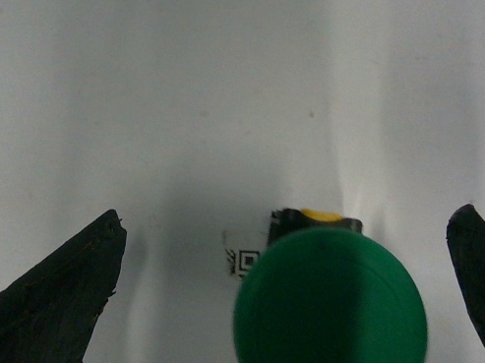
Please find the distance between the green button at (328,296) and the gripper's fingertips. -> about 27 millimeters
